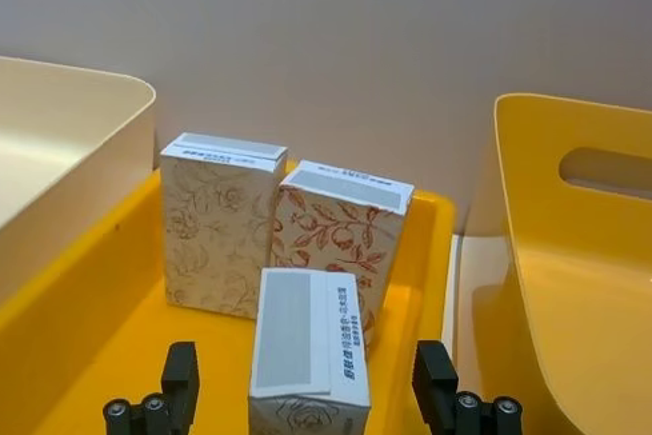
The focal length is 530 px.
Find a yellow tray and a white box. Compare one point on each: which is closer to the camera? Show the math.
Yellow tray: pixel (4, 410), depth ≈ 22.3 cm
White box: pixel (310, 400), depth ≈ 15.0 cm
Comparison: 15.0 < 22.3
Closer: white box
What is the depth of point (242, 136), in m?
0.439
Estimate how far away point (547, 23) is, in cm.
32.8
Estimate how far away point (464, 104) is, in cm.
37.1
